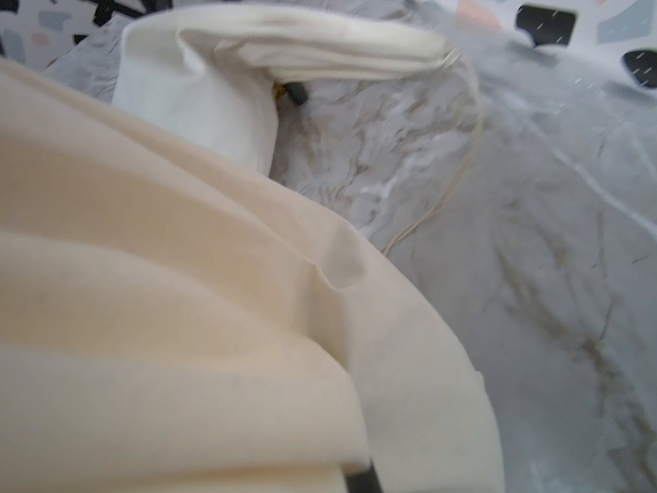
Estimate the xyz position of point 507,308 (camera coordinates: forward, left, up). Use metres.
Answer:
(0.217, -0.126, -0.041)

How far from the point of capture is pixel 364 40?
20.7 cm

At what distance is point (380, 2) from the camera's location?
363 mm

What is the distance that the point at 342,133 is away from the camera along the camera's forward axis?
0.298m

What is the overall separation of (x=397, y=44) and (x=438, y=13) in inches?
7.75

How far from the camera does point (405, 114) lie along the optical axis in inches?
11.60

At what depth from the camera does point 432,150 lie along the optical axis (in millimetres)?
275

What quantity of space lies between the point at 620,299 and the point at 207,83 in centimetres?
30.2

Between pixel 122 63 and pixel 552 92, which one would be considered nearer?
pixel 122 63

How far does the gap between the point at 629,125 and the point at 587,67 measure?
0.073 metres

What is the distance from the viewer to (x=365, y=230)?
0.256 m

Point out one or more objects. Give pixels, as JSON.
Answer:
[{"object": "bag", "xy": [134, 308]}]

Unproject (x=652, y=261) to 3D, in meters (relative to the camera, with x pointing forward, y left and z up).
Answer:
(0.214, -0.226, -0.010)

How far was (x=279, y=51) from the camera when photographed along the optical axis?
22.1 centimetres

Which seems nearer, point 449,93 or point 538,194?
point 538,194

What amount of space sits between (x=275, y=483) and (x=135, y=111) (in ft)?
0.730

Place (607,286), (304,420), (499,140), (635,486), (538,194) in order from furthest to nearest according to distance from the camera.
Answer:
(499,140) → (538,194) → (607,286) → (635,486) → (304,420)

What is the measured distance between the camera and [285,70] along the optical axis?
0.249 m
